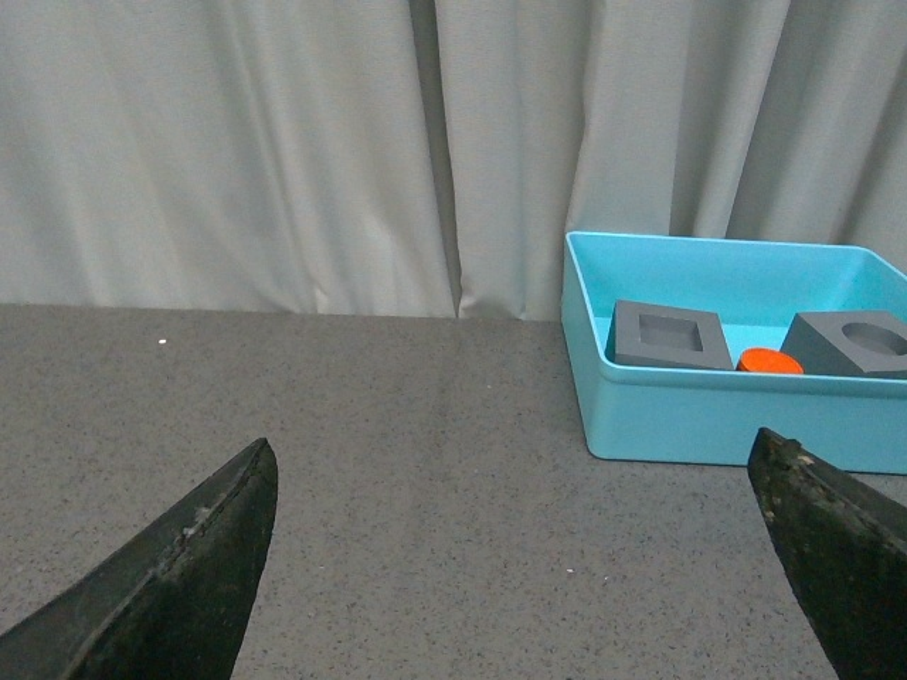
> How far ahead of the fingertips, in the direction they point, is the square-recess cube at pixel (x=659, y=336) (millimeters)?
Roughly 346 millimeters.
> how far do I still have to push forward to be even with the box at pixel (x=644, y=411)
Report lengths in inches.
10.5 inches more.
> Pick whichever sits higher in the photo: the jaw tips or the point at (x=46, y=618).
In the photo, the jaw tips appear higher than the point at (x=46, y=618).
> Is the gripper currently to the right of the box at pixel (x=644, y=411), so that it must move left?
no
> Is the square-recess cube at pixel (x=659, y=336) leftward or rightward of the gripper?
Right, that's it.
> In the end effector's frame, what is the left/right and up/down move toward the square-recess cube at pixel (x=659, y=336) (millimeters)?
It's 168 millimeters to the right and 167 millimeters down.
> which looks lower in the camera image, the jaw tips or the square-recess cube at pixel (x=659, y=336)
The jaw tips are lower in the camera image.
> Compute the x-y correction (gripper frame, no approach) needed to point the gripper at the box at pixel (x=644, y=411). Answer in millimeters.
To center the box at pixel (x=644, y=411) on the tool axis, the gripper moves 135 millimeters to the right and 189 millimeters down.
